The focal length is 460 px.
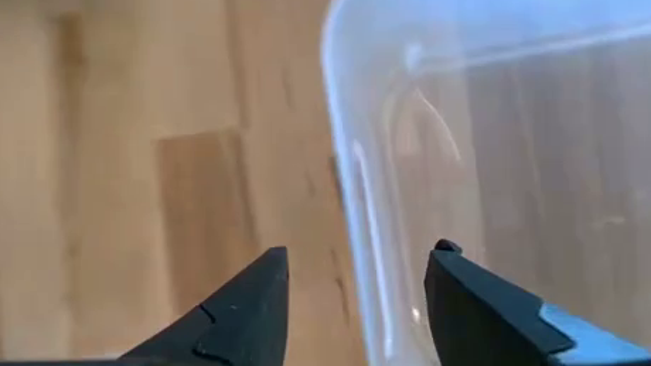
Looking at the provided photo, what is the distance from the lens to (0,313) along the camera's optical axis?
20.8 cm

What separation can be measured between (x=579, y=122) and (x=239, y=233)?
14.2cm

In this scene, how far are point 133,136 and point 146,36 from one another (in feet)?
0.146

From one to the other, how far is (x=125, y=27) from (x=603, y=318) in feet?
0.756

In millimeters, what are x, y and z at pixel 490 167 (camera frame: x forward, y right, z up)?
(181, 65, 6)

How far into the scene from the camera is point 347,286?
188 mm

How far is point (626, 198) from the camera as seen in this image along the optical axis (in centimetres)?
17.5

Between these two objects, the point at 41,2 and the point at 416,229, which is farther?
the point at 41,2

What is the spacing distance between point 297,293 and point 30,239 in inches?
4.99

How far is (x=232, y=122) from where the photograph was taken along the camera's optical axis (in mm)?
195

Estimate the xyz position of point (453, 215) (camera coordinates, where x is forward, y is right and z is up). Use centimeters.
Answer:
(18.3, 5.1, -1.3)

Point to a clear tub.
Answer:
(535, 143)

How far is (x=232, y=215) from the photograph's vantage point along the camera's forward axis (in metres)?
0.195

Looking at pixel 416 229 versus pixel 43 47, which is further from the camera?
pixel 43 47

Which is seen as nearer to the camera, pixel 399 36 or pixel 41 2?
pixel 399 36

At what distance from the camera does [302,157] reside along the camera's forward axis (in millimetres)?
191

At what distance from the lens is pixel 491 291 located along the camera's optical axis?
0.263 ft

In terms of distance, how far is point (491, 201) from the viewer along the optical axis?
0.594 ft
